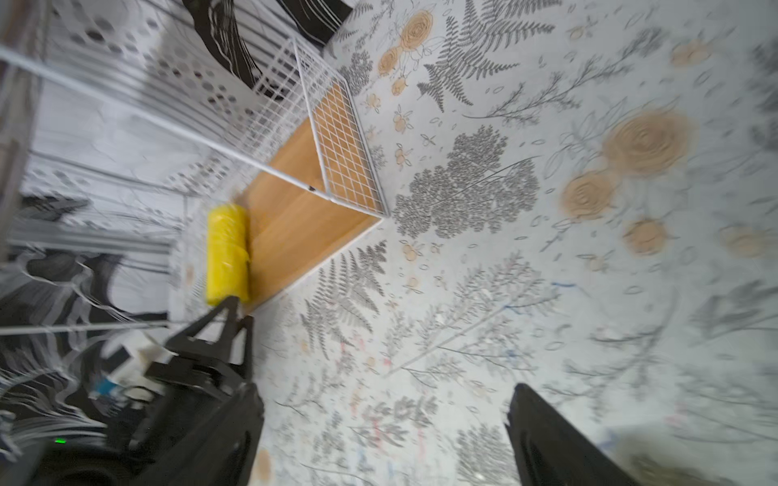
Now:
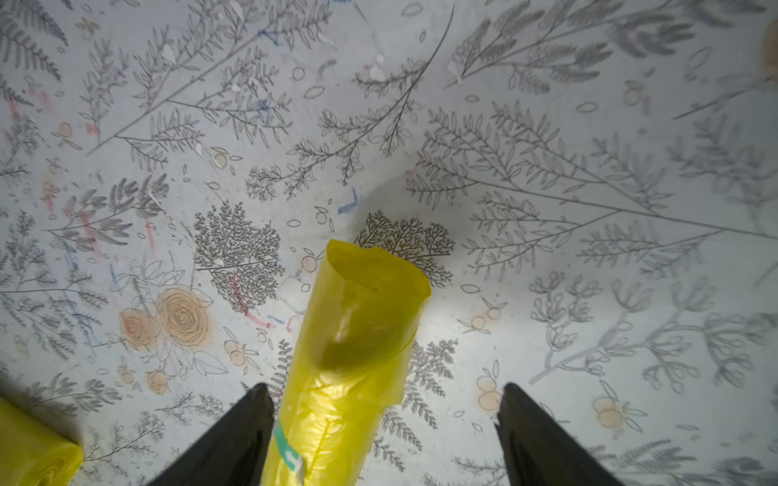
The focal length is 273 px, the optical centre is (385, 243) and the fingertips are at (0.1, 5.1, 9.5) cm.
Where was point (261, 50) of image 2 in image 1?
[507, 317]
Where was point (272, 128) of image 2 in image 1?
[521, 370]
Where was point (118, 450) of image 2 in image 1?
out of view
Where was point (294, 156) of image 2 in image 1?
[542, 392]
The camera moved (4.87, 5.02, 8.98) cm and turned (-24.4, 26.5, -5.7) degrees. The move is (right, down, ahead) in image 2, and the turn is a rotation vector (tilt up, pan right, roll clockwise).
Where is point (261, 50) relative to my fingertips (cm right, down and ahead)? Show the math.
In image 1: (507, 317)
Lens distortion: small, but non-square pixels can throw off triangulation
Depth ≈ 13.4 cm
Right of the camera ≈ -6.1 cm
Down from the camera ≈ -8.9 cm
From the fingertips = (right, down, depth) - fingertips = (-6.1, -8.9, 13.4) - (0.1, 5.1, 9.5) = (-6.2, -14.0, 3.9) cm
Would the fingertips close on that exact spot? no
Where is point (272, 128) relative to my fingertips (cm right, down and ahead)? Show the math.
In image 1: (521, 370)
Lens distortion: small, but non-square pixels can throw off triangulation
Depth ≈ 14.1 cm
Right of the camera ≈ -5.8 cm
Down from the camera ≈ -5.5 cm
From the fingertips = (right, down, depth) - fingertips = (-5.8, -5.5, 14.1) - (0.1, 5.1, 9.5) = (-5.9, -10.6, 4.6) cm
Would the fingertips close on that exact spot? no
